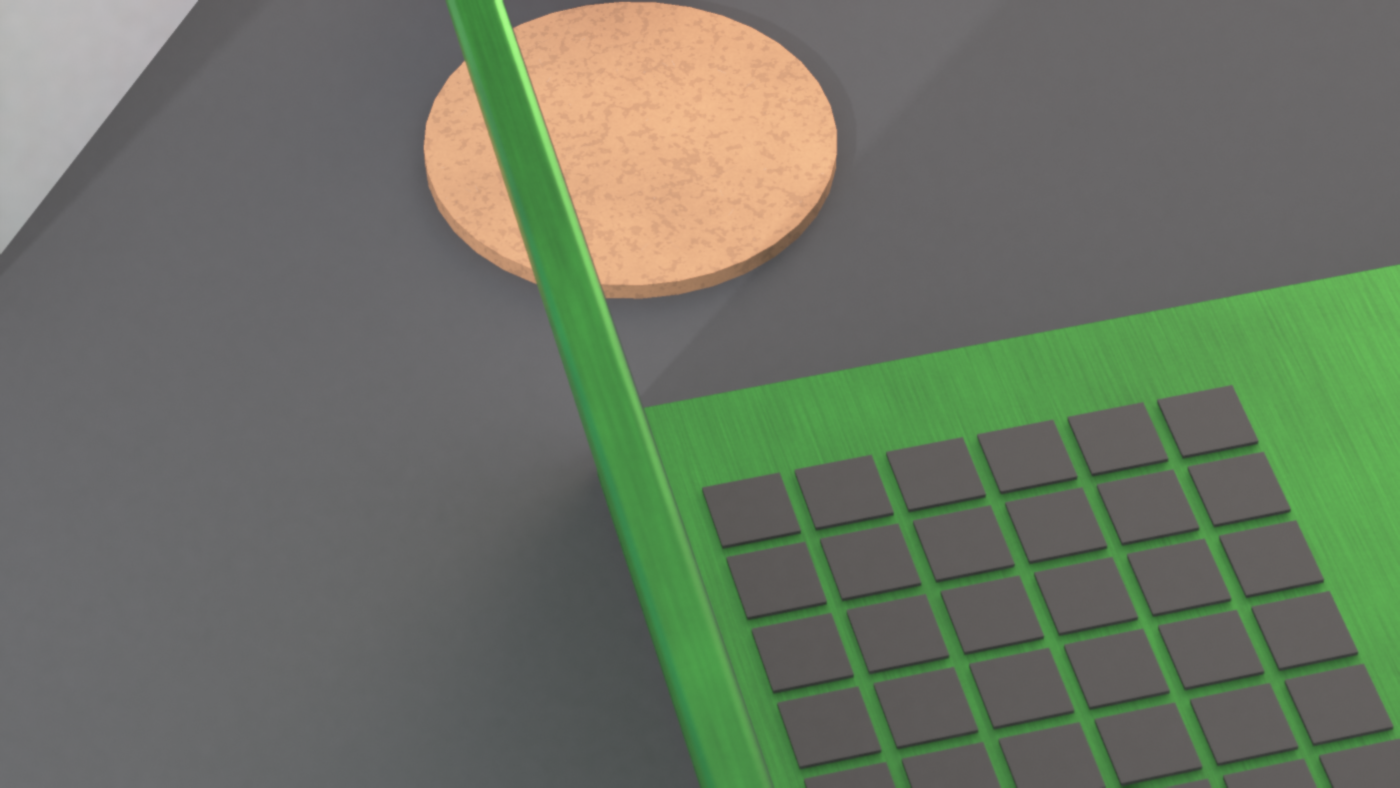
More than 190 centimetres between the camera and the coaster located at (649, 146)? Answer in JSON. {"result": false}
Depth reading at the surface at (1337, 424), in centimetres? Answer in JSON. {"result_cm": 88.7}
What is the depth value of the surface at (915, 479), in centimetres? Answer in JSON. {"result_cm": 87.5}
The surface at (1133, 427) and the coaster located at (649, 146): distance, in centimetres? Answer in JSON. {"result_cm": 13.5}
Please report the distance between the lens and the surface at (1147, 476). Measure in centimetres. Answer in JSON. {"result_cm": 87.6}
The surface at (1133, 427) is how far from the camera, in centimetres? Answer in JSON. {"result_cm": 88.5}
I'm checking: the surface at (286, 637) further than 200 centimetres from the camera? Answer in JSON. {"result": false}
